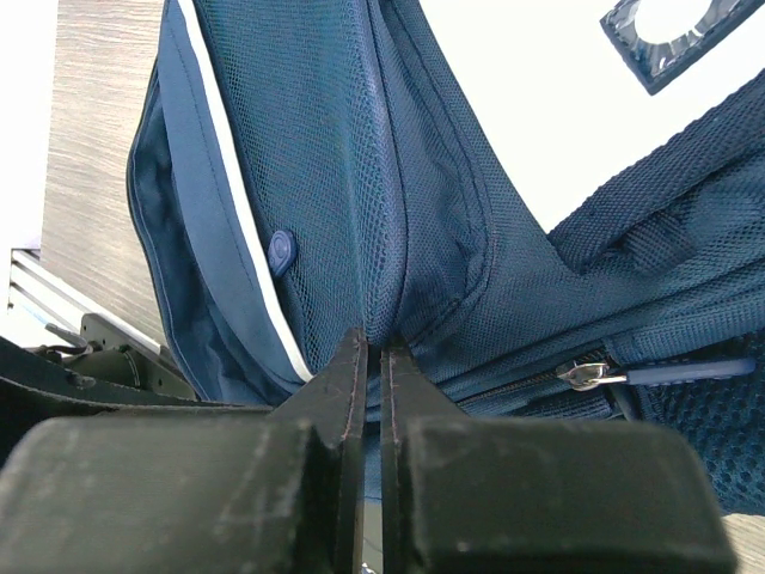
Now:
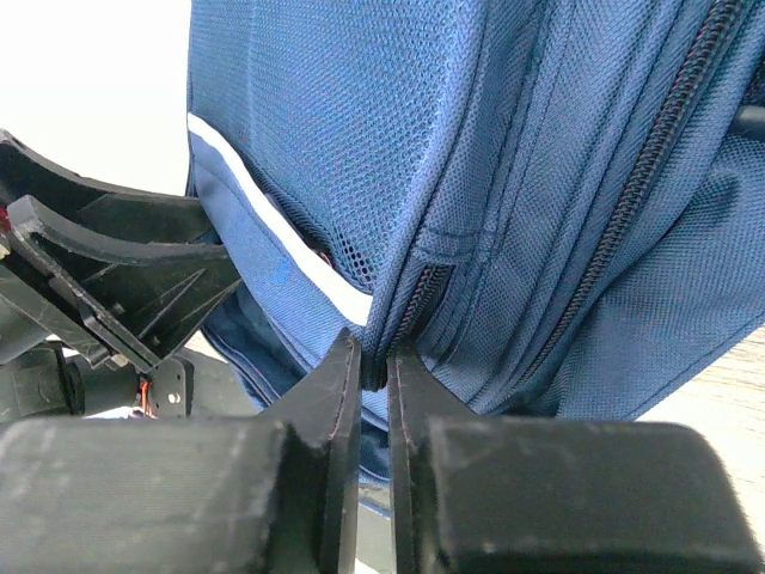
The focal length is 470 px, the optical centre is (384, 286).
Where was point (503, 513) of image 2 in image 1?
on the gripper
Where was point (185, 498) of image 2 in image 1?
on the gripper
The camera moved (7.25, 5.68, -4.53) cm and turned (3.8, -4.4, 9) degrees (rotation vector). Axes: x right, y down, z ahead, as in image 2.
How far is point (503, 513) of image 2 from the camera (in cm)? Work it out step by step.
Same point in image 1: it moves with the camera, so can't triangulate
Depth by eye ≈ 3.1 cm
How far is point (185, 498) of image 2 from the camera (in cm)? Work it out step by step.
Same point in image 1: it moves with the camera, so can't triangulate
Depth by eye ≈ 3.1 cm
